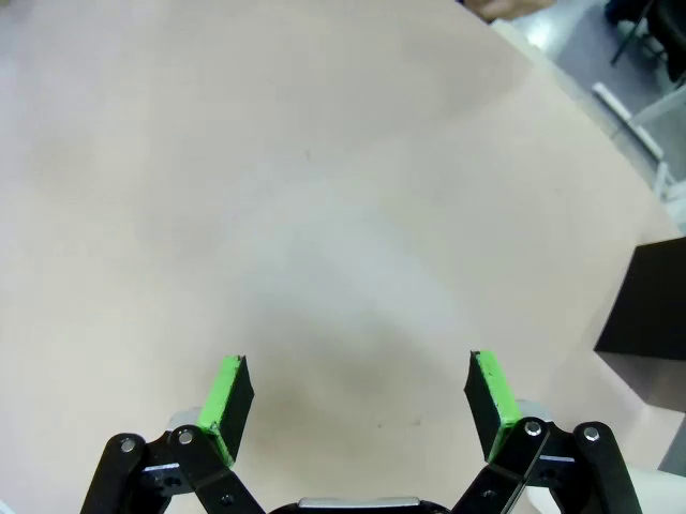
Q1. Compared with the point at (196,479), is the point at (298,379) closer to the camera?
A1. No

Q2. In this picture, how far from the camera is the point at (306,225)?
A2. Roughly 10.0 inches

Q3. Report the depth value at the black box at (642,299).
A3. Roughly 9.9 inches

Q4. Quick one: depth of the point at (255,236)?
A4. Roughly 9.8 inches

